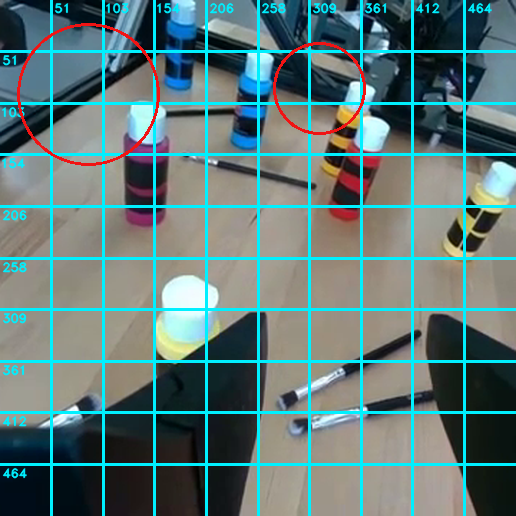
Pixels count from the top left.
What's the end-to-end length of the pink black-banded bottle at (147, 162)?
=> ~0.102 m.
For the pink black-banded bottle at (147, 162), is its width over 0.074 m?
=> No.
